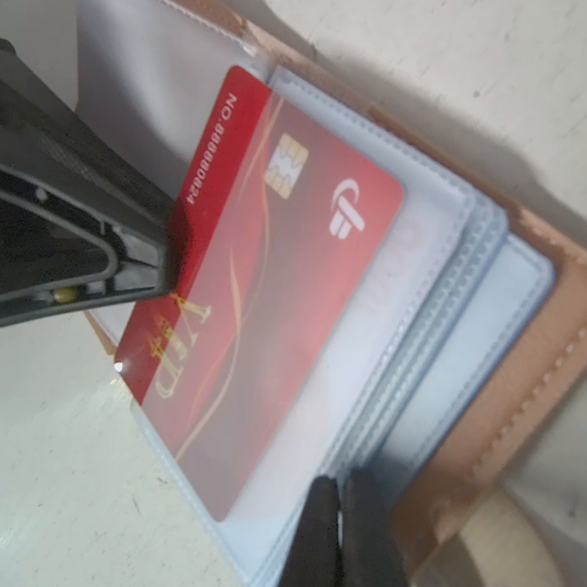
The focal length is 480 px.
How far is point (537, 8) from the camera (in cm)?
8.4
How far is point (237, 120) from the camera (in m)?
0.109
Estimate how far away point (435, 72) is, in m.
0.095
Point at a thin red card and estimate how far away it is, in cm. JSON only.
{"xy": [285, 211], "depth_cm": 10.2}
